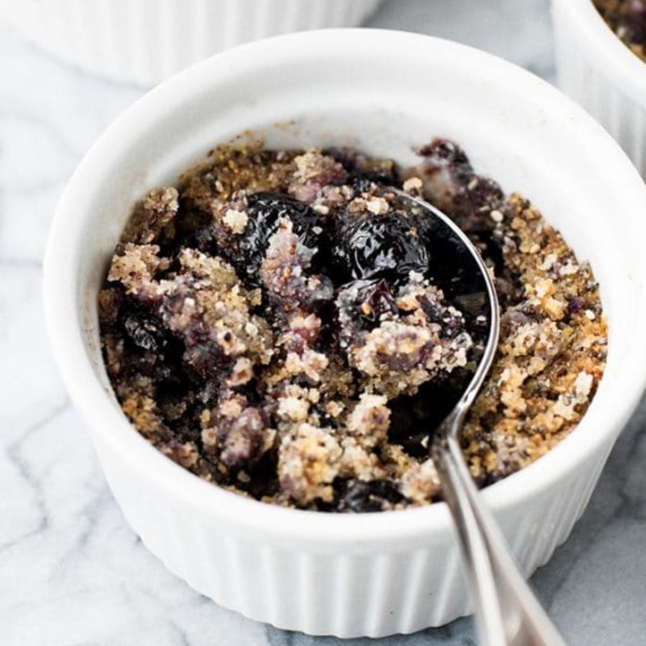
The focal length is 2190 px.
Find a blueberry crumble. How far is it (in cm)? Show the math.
Position in the image: (340, 325)
Edges: (99, 309), (604, 340)
Span in pixels = √((604 − 99)² + (340 − 309)²) = 506 px
Real span ≈ 7.9 cm
Depth = focal length × real span ÷ span in pixels = 2190 × 7.9 ÷ 506 = 34.2 cm
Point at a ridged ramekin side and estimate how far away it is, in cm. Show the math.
Position in the image: (338, 570)
Edges: (145, 543), (547, 558)
Span in pixels = √((547 − 145)² + (558 − 543)²) = 402 px
Real span ≈ 6.2 cm
Depth = focal length × real span ÷ span in pixels = 2190 × 6.2 ÷ 402 = 33.8 cm
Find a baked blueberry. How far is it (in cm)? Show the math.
Position in the image: (381, 247)
Edges: (332, 251), (425, 244)
Span in pixels = √((425 − 332)² + (251 − 244)²) = 93 px
Real span ≈ 1.5 cm
Depth = focal length × real span ÷ span in pixels = 2190 × 1.5 ÷ 93 = 35.3 cm
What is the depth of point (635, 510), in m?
0.370
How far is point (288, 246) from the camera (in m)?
0.345
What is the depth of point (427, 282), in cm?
34.3
